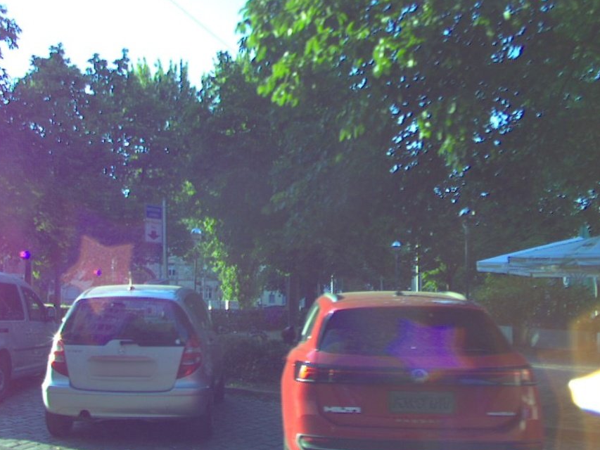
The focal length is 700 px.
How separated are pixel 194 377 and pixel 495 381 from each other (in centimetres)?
303

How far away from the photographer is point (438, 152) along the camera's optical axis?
896 centimetres

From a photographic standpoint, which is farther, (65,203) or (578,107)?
(65,203)

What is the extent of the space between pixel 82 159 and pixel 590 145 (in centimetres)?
1558

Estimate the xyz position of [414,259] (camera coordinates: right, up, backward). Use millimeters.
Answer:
(5873, -1833, -38802)

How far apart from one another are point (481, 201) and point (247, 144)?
637 centimetres

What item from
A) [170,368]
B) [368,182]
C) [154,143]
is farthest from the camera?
[154,143]

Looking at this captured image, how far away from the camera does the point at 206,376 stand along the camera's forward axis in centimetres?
679

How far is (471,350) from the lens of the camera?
463 centimetres

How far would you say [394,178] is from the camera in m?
10.1

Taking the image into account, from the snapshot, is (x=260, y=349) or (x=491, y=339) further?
(x=260, y=349)

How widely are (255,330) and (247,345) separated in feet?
7.88

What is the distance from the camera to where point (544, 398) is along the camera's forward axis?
479 cm

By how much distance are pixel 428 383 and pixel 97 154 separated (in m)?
18.0

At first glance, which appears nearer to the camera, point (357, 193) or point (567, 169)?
point (357, 193)

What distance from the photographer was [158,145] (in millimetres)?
29747

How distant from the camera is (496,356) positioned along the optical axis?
4.75 m

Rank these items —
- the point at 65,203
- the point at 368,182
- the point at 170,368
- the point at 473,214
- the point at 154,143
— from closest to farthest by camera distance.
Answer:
1. the point at 170,368
2. the point at 368,182
3. the point at 473,214
4. the point at 65,203
5. the point at 154,143

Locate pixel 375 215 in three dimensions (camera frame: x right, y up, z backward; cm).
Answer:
(105, 12, -1053)

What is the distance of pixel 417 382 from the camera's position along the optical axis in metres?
4.63

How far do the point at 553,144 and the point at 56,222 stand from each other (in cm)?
1449

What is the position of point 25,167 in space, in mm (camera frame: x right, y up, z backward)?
(-6751, 1418, -16643)

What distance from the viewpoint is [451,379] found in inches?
183
